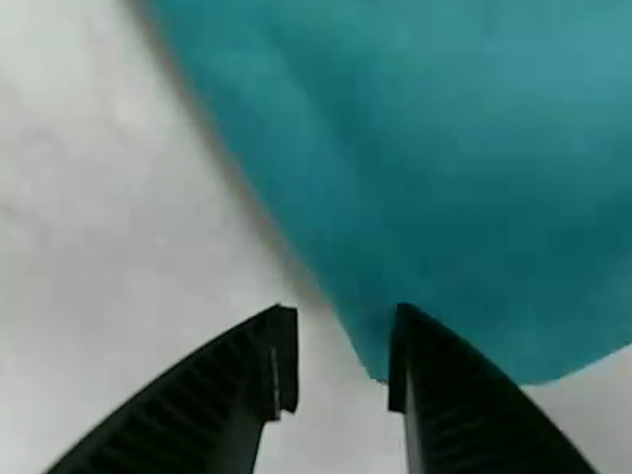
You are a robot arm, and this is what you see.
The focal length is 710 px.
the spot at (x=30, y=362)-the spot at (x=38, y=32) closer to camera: the spot at (x=38, y=32)
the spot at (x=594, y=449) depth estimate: 169 mm
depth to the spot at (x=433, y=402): 106 mm
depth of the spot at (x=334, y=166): 145 mm
